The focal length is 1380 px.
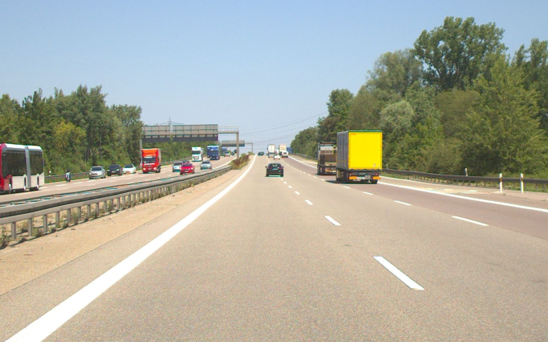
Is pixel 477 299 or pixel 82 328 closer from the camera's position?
pixel 82 328

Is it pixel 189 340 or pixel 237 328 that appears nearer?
pixel 189 340

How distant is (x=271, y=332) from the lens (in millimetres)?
12516

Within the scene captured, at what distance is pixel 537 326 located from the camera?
13.1 meters

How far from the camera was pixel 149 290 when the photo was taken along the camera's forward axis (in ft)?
54.7

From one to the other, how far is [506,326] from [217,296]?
4.09 metres

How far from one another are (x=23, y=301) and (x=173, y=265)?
563cm

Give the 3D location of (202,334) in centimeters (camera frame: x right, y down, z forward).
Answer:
(-65, 146, 1239)

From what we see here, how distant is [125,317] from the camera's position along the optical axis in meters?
13.7

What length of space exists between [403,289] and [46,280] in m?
4.72

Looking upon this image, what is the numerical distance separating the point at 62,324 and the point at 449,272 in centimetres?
769

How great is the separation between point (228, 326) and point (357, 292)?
13.1ft

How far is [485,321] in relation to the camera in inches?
533

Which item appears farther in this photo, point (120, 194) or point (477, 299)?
point (120, 194)

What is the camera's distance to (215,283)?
1759 centimetres

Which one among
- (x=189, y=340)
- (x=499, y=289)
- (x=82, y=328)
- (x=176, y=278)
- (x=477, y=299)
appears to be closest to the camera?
(x=189, y=340)

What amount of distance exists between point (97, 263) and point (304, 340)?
29.7ft

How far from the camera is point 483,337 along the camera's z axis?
12220mm

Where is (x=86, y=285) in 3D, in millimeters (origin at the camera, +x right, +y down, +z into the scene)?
(-2343, 1423, 17179)

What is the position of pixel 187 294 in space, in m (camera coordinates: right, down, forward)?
(-1.01, 1.43, 16.03)

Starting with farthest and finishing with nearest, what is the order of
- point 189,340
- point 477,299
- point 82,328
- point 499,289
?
point 499,289
point 477,299
point 82,328
point 189,340

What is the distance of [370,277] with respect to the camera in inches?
735

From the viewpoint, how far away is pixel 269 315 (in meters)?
13.9
